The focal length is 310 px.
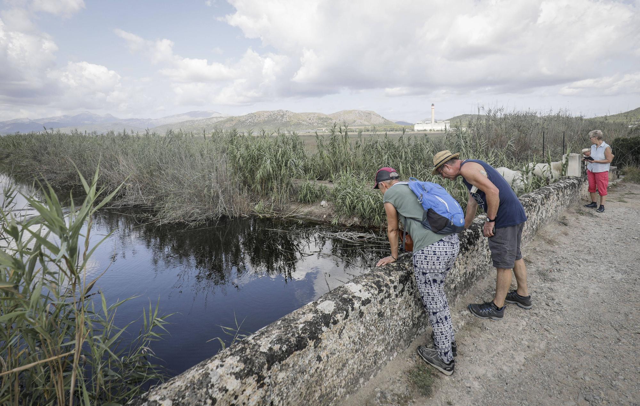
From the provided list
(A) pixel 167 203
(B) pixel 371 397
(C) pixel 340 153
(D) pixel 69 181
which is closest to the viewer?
(B) pixel 371 397

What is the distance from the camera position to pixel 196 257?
555 centimetres

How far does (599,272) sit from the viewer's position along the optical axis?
371 centimetres

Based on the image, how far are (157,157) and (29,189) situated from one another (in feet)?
18.4

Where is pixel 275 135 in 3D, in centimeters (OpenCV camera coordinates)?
(-162, -246, 1142)

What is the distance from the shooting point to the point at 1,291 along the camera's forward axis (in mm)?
1451

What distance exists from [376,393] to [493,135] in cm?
830

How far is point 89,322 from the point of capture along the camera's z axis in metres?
1.52

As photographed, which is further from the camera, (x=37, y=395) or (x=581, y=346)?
(x=581, y=346)

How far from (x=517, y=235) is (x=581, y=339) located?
92cm

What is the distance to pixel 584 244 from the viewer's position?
4.57m

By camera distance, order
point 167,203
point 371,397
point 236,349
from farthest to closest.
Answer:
1. point 167,203
2. point 371,397
3. point 236,349

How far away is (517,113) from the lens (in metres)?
11.2

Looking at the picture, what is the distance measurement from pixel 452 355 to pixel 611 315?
1.80 meters

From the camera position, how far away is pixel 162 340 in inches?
131

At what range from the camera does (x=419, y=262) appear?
2.15 metres

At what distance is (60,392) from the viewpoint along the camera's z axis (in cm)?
134

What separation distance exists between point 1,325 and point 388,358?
7.26ft

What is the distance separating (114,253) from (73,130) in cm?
1497

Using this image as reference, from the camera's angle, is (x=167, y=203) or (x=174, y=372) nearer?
(x=174, y=372)

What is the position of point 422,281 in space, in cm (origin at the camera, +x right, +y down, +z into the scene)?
(71, 55, 219)

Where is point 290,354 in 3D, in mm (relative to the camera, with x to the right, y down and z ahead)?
(-151, 772, 1603)

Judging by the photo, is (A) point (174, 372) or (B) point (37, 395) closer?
(B) point (37, 395)
